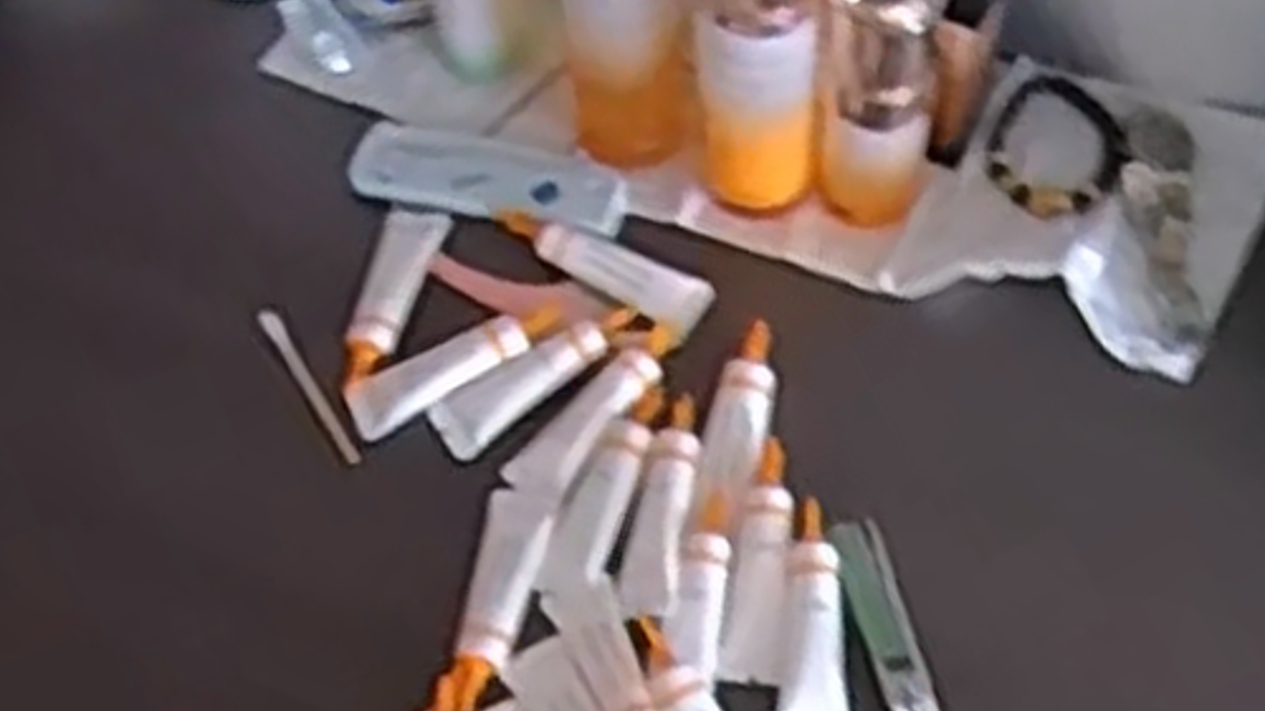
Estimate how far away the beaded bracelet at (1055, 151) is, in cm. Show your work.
Edge pixels: (1047, 66), (1047, 221)
Actual span ~ 6.0 cm
Span in the image = 221 - 66 = 155 px
Focal length ~ 1930 px
Depth = focal length * actual span / span in the image = 1930 * 6.0 / 155 = 74.7 cm
